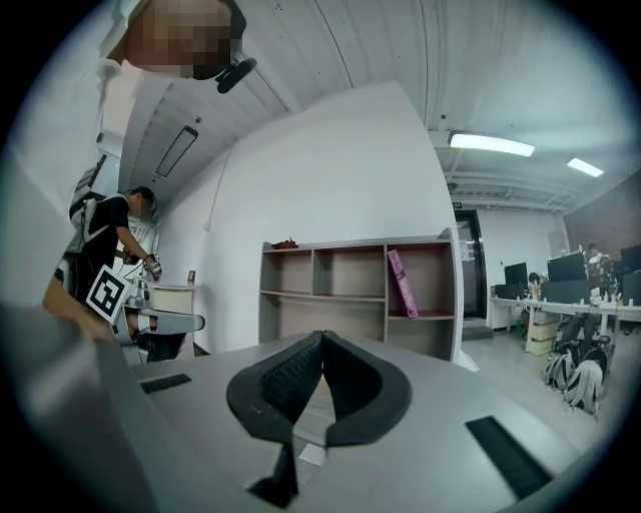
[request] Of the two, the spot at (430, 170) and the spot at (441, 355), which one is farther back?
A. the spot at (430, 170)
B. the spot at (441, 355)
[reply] A
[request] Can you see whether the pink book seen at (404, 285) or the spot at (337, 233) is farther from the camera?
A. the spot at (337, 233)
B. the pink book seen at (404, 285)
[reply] A
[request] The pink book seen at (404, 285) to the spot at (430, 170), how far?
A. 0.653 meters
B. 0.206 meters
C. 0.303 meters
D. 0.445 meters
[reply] A
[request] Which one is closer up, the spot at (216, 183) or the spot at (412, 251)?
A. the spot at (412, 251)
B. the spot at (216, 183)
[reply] A
